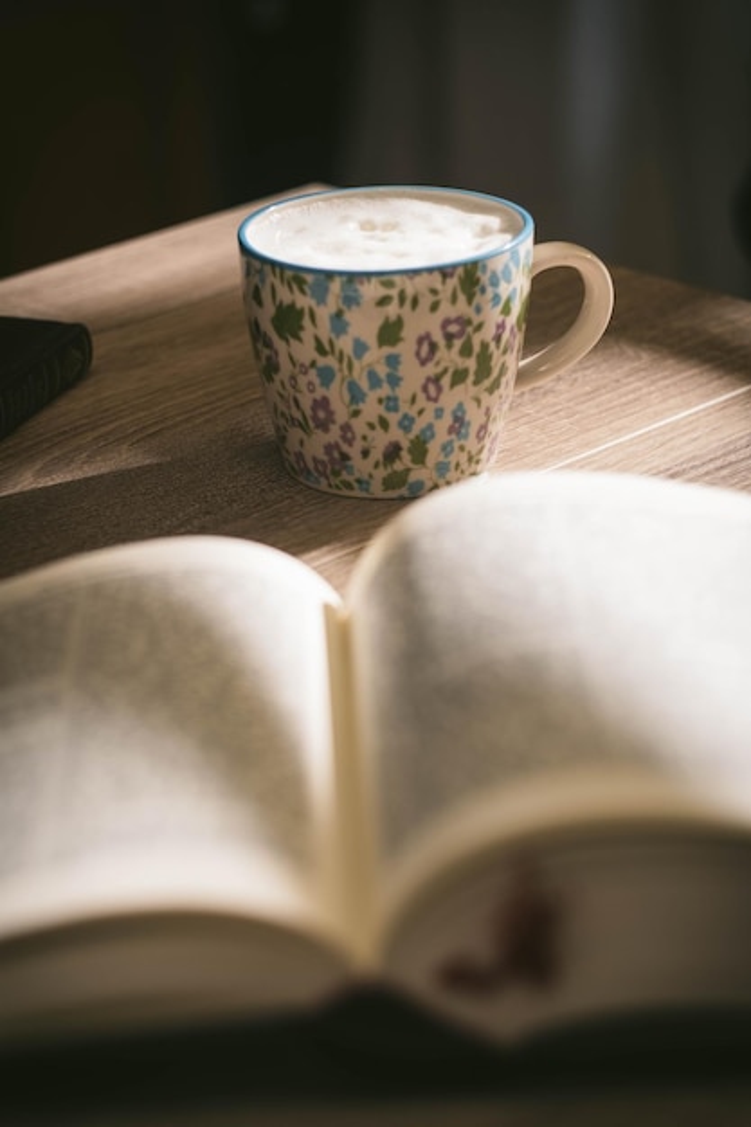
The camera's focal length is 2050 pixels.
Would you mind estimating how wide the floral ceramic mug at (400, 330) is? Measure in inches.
Approximately 3.7 in.
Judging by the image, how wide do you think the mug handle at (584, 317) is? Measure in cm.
Something like 2.9 cm.
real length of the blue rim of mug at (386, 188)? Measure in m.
Best guess, 0.091 m.
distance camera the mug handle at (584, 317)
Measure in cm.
Its depth is about 67.7 cm.
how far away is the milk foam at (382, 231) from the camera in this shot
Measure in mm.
It's about 647 mm away.
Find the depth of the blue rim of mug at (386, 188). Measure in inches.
Close to 26.5 in.
